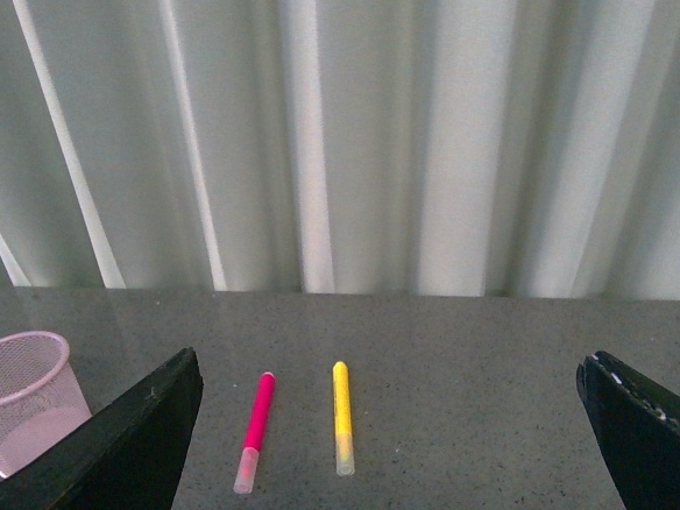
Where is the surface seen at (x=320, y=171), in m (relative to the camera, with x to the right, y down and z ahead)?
(-0.023, -0.099, 0.557)

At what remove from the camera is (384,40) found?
512 mm

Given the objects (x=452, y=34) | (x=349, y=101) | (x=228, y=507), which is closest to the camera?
(x=228, y=507)

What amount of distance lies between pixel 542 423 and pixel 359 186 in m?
0.335

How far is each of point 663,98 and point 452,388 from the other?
41.6 centimetres

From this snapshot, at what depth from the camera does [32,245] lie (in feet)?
2.202

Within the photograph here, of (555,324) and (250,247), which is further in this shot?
(250,247)

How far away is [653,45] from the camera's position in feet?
1.585

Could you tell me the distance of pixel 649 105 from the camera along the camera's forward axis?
1.743ft

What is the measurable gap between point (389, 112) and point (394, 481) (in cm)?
40.1

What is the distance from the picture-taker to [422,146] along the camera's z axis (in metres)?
0.571

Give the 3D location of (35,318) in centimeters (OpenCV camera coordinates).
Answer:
(-40.7, 8.5, 61.8)

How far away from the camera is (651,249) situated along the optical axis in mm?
613

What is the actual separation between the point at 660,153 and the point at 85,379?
73.4 centimetres

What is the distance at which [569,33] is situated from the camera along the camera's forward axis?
0.503 m

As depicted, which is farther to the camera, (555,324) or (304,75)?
(555,324)

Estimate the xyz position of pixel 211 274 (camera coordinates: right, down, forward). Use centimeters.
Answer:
(-18.7, 2.8, 67.7)

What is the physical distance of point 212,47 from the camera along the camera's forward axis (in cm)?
51.4

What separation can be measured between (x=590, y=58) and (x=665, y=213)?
23.5 centimetres

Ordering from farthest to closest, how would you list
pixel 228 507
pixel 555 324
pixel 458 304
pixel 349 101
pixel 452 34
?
1. pixel 458 304
2. pixel 555 324
3. pixel 349 101
4. pixel 452 34
5. pixel 228 507

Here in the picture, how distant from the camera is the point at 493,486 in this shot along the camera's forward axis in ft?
1.261

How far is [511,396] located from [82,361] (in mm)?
485

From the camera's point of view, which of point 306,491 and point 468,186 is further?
point 468,186
